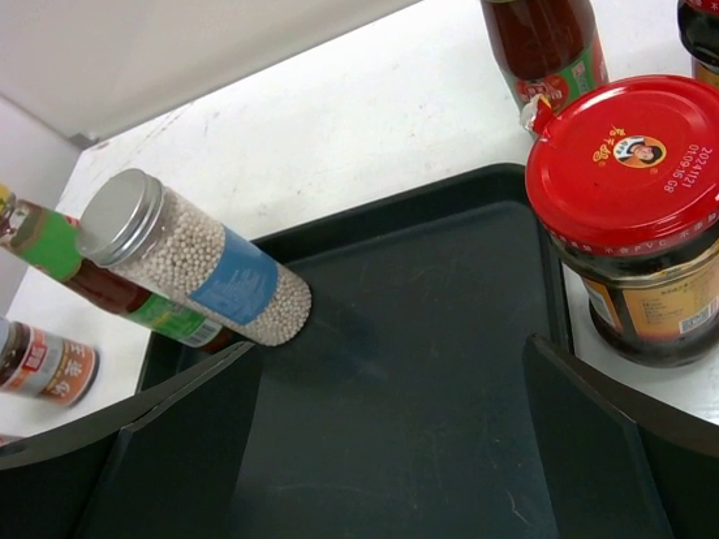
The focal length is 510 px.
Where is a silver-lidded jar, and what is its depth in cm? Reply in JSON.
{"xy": [140, 229], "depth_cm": 27.2}
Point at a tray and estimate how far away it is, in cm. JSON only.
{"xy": [392, 473], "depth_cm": 29.6}
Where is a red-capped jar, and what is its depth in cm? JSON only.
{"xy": [637, 193], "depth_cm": 15.3}
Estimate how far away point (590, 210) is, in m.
0.158
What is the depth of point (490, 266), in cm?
32.5
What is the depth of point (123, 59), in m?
0.645
